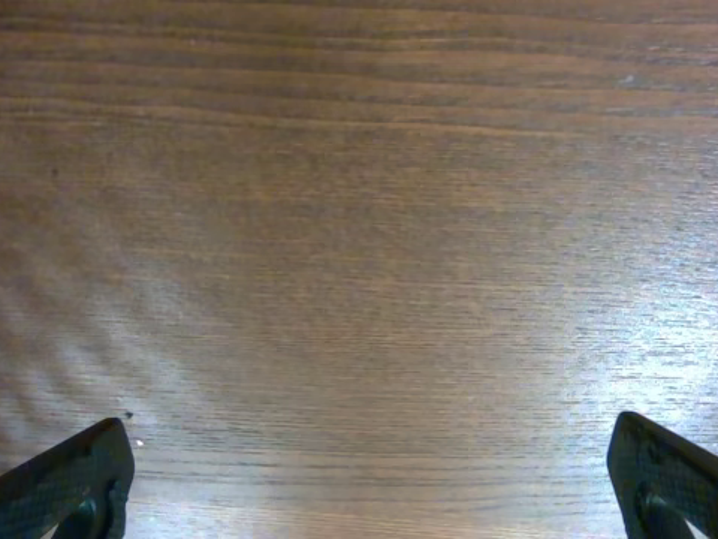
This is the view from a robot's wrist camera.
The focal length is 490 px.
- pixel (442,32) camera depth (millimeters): 141
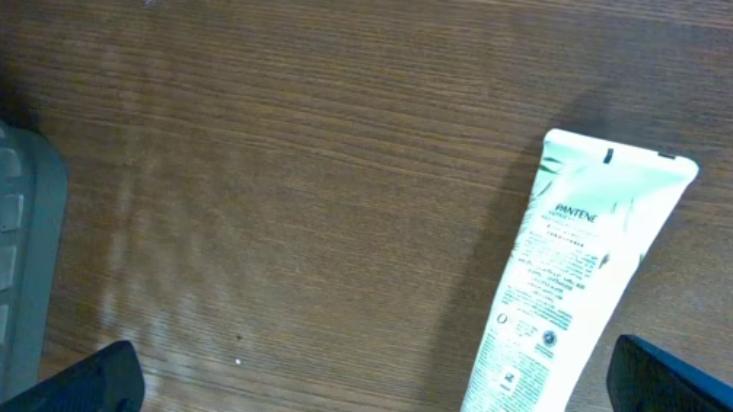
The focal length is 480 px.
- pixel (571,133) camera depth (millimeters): 266
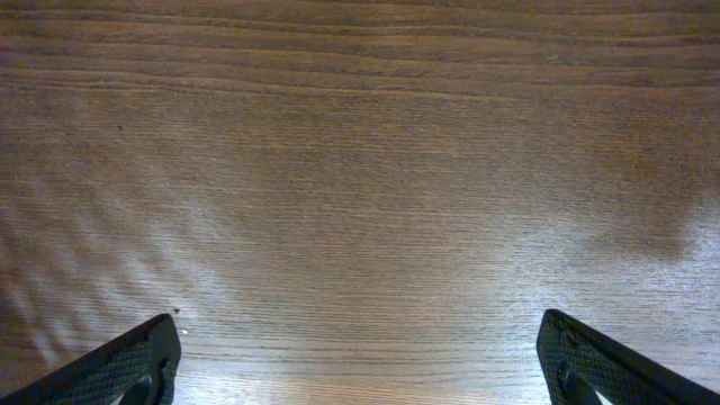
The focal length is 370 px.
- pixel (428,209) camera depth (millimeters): 174
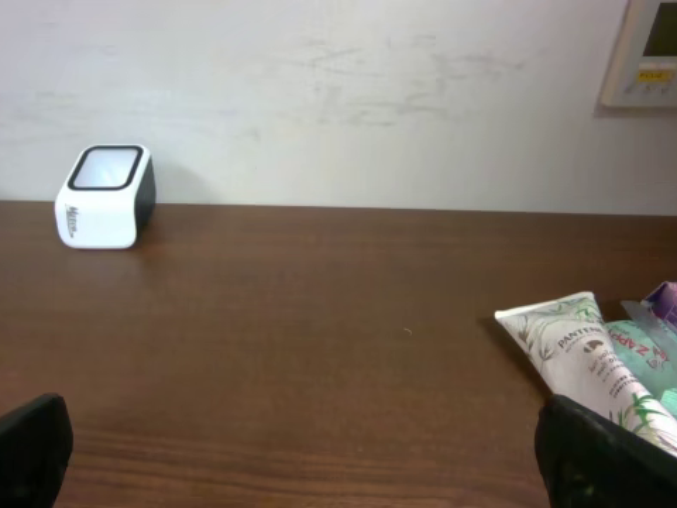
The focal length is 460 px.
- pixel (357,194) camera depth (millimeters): 623
